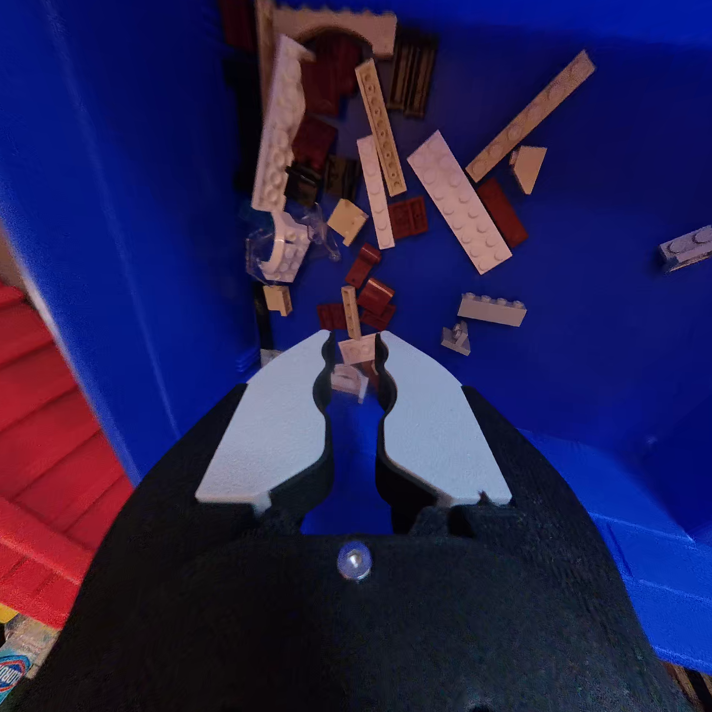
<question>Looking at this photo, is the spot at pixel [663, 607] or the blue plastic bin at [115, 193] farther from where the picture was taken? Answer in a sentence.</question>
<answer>The more distant is the spot at pixel [663, 607].</answer>
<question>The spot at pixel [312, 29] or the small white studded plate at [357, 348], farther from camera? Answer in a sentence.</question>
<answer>The small white studded plate at [357, 348], it's more distant.</answer>
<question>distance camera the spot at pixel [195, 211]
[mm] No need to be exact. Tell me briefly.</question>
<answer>Depth: 130 millimetres.</answer>
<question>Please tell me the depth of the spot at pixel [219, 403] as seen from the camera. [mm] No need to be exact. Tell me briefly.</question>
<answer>About 87 millimetres from the camera.</answer>
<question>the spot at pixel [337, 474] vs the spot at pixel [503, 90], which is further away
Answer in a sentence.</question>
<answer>The farther one is the spot at pixel [337, 474].</answer>
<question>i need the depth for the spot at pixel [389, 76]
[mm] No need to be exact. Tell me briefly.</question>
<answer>Close to 121 millimetres.</answer>
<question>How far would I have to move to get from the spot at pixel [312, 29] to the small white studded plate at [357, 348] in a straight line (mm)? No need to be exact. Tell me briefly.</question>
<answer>142 millimetres</answer>
